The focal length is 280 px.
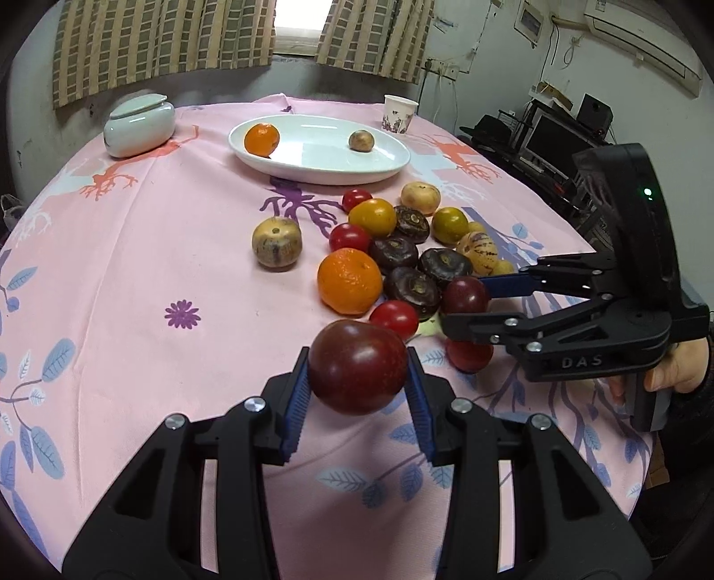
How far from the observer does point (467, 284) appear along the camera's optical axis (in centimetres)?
18.2

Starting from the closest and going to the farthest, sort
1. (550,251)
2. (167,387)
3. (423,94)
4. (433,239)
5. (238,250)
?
(167,387) < (238,250) < (433,239) < (550,251) < (423,94)

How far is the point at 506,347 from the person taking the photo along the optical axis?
12.4cm

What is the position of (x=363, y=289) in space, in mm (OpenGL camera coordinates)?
(4, -4, -172)

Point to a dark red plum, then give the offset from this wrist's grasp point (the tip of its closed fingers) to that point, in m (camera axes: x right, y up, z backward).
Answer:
(357, 373), offset (0.000, 0.004, 0.040)

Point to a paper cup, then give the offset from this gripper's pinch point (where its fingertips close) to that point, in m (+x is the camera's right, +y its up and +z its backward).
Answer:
[400,114], offset (0.088, 0.374, -0.342)

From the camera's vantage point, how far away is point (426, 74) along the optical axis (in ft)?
3.34

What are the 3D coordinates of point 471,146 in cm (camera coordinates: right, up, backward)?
(61.7, 73.9, -125.9)

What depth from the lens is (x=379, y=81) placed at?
986 mm

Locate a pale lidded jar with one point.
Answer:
(139, 125)

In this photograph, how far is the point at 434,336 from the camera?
0.19 meters

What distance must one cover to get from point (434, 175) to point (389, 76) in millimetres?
753

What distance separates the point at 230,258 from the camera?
0.20 m

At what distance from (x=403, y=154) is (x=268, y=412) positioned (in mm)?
378

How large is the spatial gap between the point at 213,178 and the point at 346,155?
19.3 centimetres

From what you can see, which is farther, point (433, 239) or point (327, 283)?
point (433, 239)

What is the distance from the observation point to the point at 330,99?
0.99 meters

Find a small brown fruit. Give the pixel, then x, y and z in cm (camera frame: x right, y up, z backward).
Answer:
(360,139), at (0.5, 21.8, -37.7)

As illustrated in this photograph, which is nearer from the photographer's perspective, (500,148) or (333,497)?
(333,497)

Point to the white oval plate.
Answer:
(384,167)

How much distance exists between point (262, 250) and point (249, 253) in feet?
0.09

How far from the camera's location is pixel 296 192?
27.7cm
